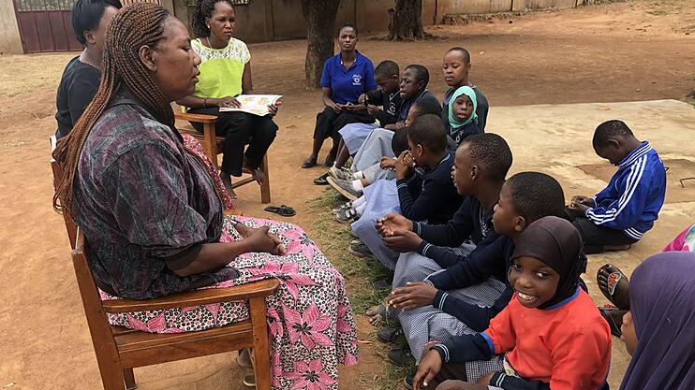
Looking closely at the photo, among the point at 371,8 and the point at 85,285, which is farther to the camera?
the point at 371,8

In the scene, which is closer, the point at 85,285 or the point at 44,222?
the point at 85,285

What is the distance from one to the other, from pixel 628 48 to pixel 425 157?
12.7 meters

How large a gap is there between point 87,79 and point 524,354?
2.61m

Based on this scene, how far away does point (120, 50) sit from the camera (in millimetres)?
1670

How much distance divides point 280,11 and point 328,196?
13.9 metres

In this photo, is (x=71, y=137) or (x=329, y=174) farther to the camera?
(x=329, y=174)

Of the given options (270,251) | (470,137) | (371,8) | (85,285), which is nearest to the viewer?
(85,285)

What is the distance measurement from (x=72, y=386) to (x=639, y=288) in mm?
2478

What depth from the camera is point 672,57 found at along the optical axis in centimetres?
1169

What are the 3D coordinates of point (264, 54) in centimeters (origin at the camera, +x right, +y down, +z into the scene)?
(-226, -383, 1397)

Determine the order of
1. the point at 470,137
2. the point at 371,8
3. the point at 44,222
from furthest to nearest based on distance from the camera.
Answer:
1. the point at 371,8
2. the point at 44,222
3. the point at 470,137

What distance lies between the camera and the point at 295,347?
2.04 meters

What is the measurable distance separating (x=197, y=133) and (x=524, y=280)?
10.8ft

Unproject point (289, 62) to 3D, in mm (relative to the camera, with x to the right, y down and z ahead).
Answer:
(-1412, -3259, 12569)

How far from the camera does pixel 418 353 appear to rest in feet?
7.41

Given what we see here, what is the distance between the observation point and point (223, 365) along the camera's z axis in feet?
8.60

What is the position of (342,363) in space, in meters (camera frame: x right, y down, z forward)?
(-0.02, 0.74, 2.25)

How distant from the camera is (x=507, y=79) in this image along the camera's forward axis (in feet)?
32.9

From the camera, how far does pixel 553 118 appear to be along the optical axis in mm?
6468

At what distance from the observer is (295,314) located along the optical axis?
1.99 metres

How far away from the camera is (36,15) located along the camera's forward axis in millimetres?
15383

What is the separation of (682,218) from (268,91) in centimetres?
715
